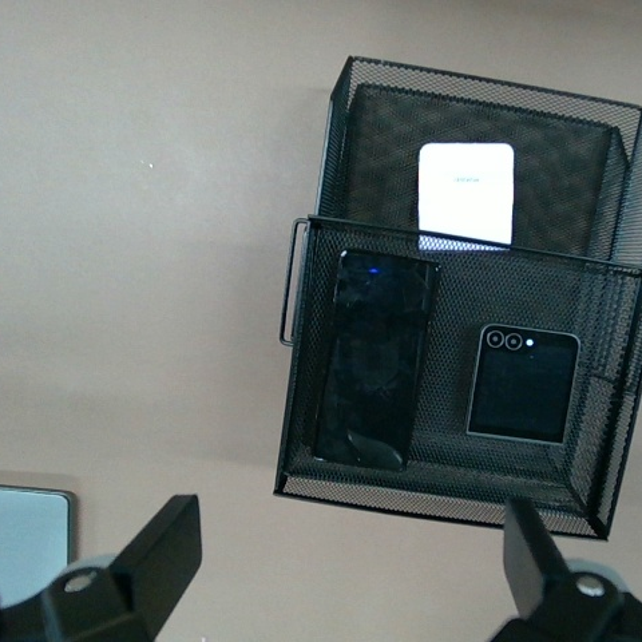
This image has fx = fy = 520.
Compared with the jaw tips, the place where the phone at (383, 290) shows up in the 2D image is higher.
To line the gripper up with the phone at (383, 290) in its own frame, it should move 0.7 centimetres to the right and 5.8 centimetres up.
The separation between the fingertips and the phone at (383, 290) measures 22.3 centimetres.
